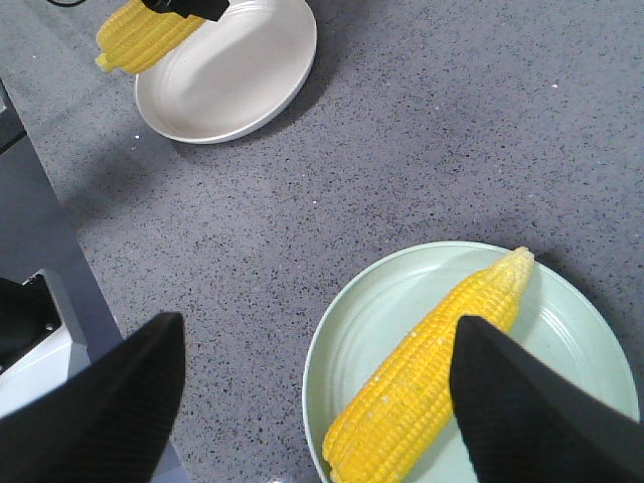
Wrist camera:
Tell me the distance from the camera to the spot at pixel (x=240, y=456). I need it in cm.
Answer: Around 34.0 centimetres
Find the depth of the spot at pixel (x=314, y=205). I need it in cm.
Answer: Around 41.2 centimetres
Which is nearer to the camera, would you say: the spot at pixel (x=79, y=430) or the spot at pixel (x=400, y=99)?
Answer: The spot at pixel (x=79, y=430)
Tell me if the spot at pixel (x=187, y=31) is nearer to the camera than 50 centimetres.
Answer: Yes
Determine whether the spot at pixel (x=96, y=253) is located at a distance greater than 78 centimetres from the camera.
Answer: No
